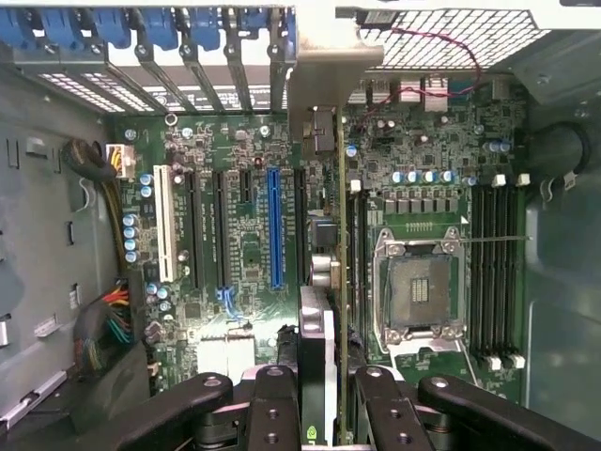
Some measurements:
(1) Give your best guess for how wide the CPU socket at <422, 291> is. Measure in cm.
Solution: Around 7.6 centimeters.
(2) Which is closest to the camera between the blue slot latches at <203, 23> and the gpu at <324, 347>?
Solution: The gpu.
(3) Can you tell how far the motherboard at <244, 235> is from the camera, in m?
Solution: Around 0.286 meters.
